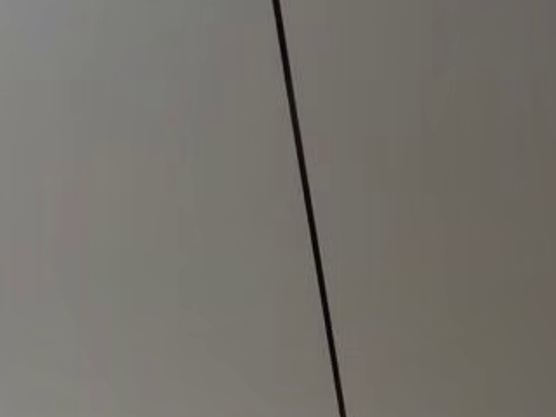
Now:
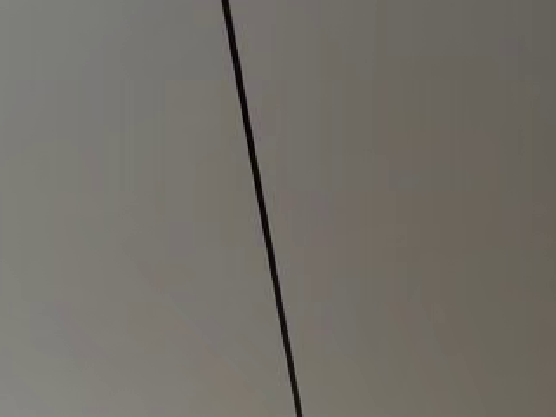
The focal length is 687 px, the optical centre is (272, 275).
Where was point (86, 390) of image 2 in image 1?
out of view
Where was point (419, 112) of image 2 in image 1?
[481, 175]
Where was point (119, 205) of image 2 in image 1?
[175, 265]
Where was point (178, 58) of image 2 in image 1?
[239, 121]
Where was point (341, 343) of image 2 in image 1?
[397, 407]
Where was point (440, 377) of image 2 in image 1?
out of view
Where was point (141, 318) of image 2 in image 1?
[194, 378]
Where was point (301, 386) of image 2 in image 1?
out of view
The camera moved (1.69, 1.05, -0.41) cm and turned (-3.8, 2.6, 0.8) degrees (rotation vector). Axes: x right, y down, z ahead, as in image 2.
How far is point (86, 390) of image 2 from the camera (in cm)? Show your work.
Same point in image 1: out of view, so can't triangulate
Estimated depth ≈ 50.5 cm
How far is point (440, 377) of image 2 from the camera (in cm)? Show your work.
Same point in image 1: out of view, so can't triangulate
Estimated depth ≈ 47.7 cm
